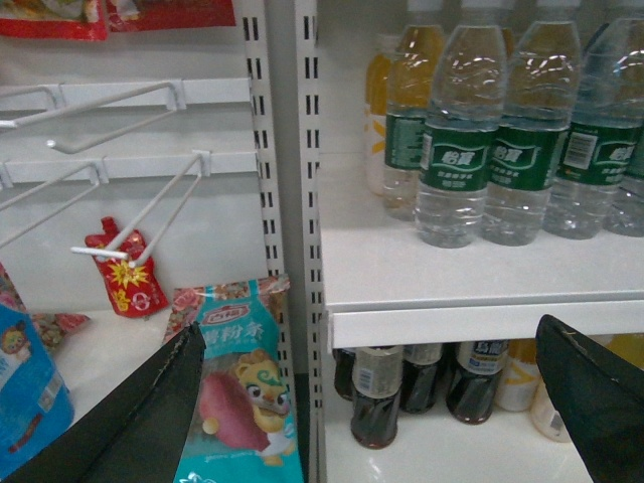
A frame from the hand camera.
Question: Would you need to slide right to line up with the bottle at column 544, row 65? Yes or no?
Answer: yes

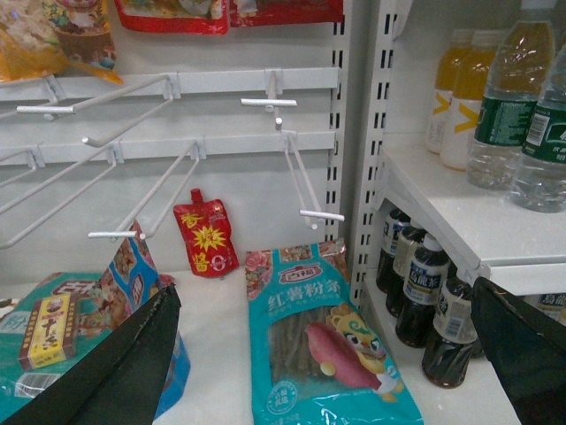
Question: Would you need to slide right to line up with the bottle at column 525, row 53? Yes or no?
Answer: yes

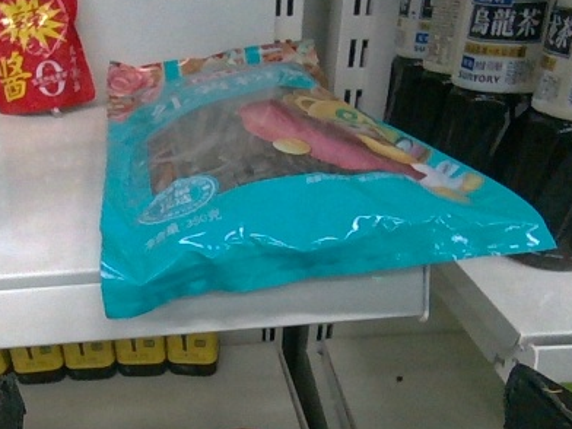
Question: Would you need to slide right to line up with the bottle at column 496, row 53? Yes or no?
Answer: yes

